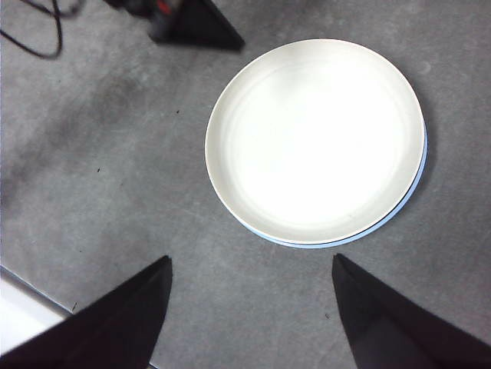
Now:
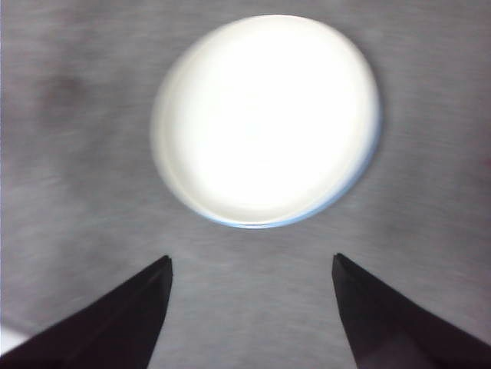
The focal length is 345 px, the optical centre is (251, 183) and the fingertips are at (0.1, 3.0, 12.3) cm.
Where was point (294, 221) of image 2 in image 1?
[330, 245]
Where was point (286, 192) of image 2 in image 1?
[326, 214]
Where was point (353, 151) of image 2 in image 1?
[398, 182]
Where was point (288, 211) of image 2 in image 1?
[324, 233]
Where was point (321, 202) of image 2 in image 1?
[362, 228]
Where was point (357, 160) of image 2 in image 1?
[402, 191]
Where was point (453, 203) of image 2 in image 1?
out of view
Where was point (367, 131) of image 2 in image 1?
[414, 163]
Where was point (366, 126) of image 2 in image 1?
[413, 158]
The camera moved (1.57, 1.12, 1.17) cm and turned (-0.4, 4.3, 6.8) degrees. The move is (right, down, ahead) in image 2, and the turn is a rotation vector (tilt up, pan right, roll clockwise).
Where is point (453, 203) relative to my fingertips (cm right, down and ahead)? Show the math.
Match in image 1: out of view, so can't triangulate
Depth by eye ≈ 28.7 cm
Right of the camera ≈ 16.6 cm
Down from the camera ≈ 1.6 cm
From the fingertips = (right, down, depth) - fingertips = (16.6, 1.6, 28.7) - (0.1, 3.0, 12.3) = (16.5, -1.4, 16.4) cm
Is that point where the fingertips would close? no
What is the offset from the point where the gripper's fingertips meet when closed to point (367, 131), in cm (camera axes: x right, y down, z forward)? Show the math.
Match in image 1: (414, 163)
Lens distortion: small
Without the rotation = (414, 163) rotated by (0.4, -4.3, -6.8) degrees = (380, 144)
Disparity in x = 380 - 367 = 13 px
Pixels from centre = 380 - 251 = 129 px
Depth = (focal length * move right - pixels from centre * move ahead) / disparity = (345 * 1.57 - 129 * 1.17) / 13 = (541.65 - 150.93) / 13 = 390.72 / 13 = 30.1 cm
Right of the camera = (x - centre x) * depth / focal length = (367 - 251) * 30.1 / 345 = 10.1 cm
Down from the camera = (y - centre y) * depth / focal length = (131 - 183) * 30.1 / 345 = -4.5 cm
From the fingertips = (right, down, depth) - fingertips = (10.1, -4.5, 30.1) - (0.1, 3.0, 12.3) = (10.0, -7.5, 17.8) cm
Is that point where the fingertips would close? no
